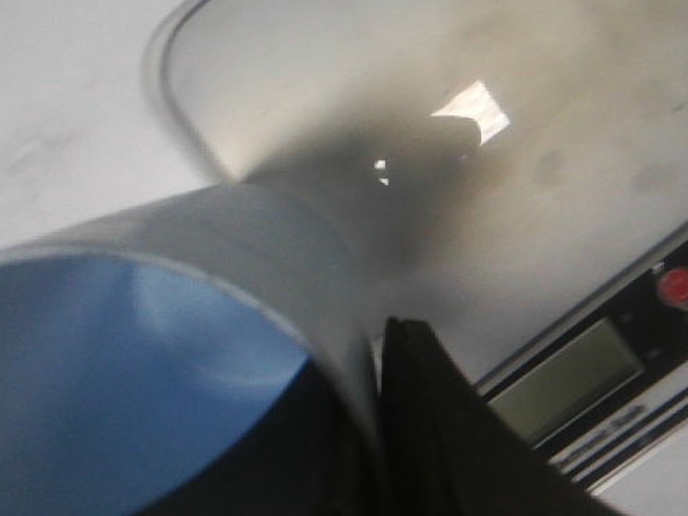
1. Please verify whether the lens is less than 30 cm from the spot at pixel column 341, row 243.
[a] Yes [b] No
[a]
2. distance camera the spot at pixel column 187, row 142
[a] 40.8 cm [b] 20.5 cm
[b]
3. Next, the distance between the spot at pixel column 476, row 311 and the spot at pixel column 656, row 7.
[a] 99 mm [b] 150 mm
[a]
